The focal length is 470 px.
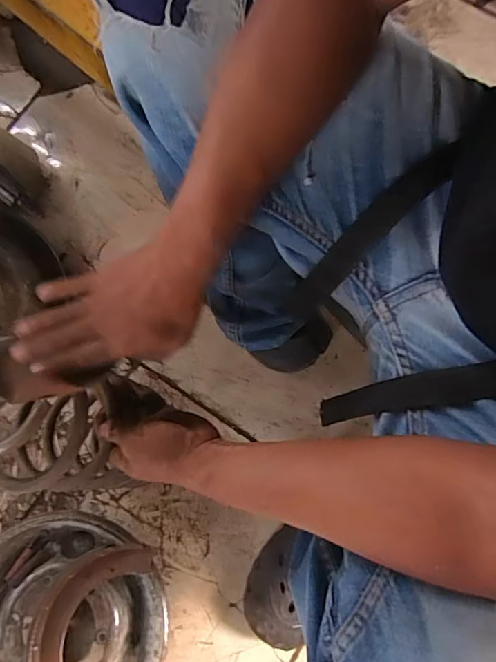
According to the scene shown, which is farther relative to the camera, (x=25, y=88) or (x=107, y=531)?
(x=25, y=88)

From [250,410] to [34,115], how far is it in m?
0.590

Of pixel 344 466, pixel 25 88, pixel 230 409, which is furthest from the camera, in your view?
pixel 25 88

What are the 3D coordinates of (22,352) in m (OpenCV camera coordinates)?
(-0.189, 0.019, 0.381)

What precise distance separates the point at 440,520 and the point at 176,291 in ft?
0.754

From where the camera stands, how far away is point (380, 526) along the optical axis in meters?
0.284

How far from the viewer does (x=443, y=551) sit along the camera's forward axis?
26.1cm

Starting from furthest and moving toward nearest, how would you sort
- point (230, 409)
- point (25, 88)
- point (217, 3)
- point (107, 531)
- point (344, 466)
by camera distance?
point (25, 88) → point (230, 409) → point (107, 531) → point (217, 3) → point (344, 466)

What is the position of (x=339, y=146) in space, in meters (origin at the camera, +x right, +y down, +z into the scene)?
(0.068, -0.139, 0.375)

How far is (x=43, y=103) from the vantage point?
774mm

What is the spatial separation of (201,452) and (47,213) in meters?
0.526

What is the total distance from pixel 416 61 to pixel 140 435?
36.7cm

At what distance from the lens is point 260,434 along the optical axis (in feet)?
2.210

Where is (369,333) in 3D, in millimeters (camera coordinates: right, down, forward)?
(101, 4, 408)

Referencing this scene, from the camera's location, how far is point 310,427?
0.677m

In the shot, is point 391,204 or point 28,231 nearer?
point 391,204

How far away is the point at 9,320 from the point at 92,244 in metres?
0.171

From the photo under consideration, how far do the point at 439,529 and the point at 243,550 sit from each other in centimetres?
42.3

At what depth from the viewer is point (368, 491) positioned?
29.3cm

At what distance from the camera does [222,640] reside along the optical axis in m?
0.605

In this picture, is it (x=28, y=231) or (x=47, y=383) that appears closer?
(x=47, y=383)

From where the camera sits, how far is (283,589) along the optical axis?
22.40 inches

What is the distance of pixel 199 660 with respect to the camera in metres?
0.600
